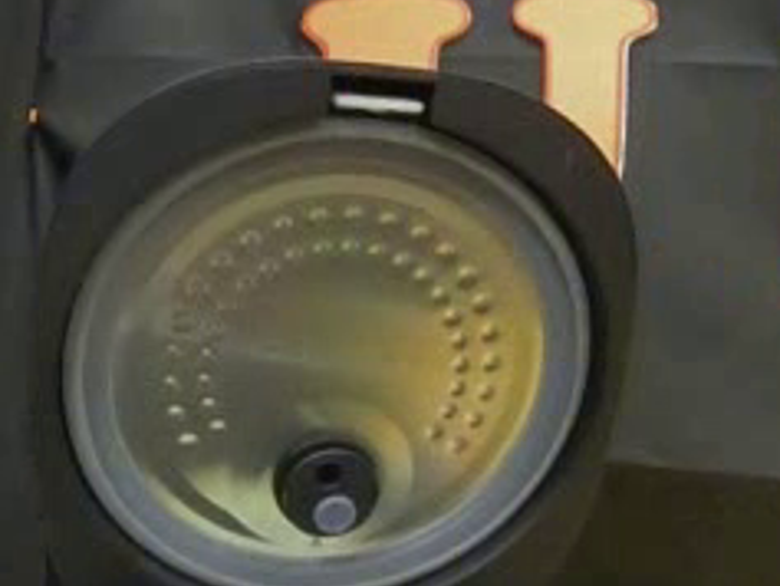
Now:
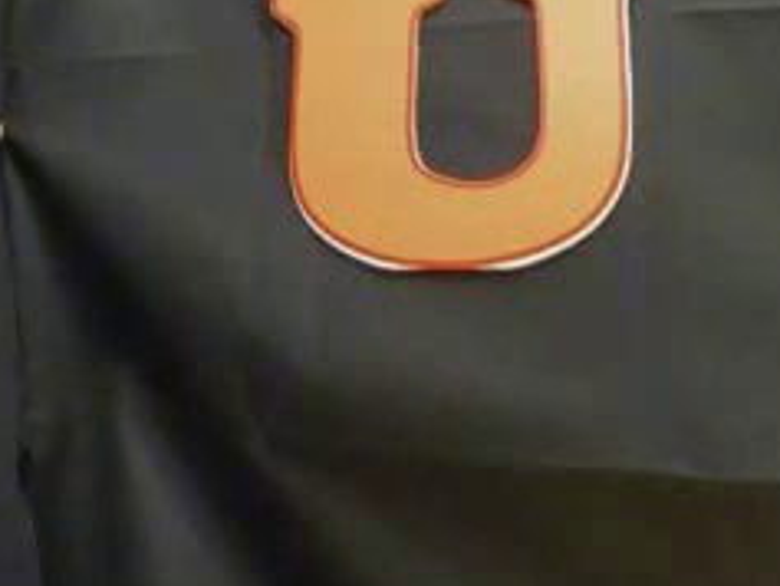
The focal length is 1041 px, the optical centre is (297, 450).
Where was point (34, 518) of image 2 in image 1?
[31, 485]
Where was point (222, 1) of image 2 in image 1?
[255, 15]
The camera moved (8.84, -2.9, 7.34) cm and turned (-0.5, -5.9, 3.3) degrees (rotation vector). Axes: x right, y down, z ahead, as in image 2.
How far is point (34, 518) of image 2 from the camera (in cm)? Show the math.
Match in image 1: (31, 485)
Lens distortion: too large to triangulate
Depth: about 93.1 cm
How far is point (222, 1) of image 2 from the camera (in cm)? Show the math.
Match in image 1: (255, 15)
Lens distortion: too large to triangulate
Depth: about 81.4 cm
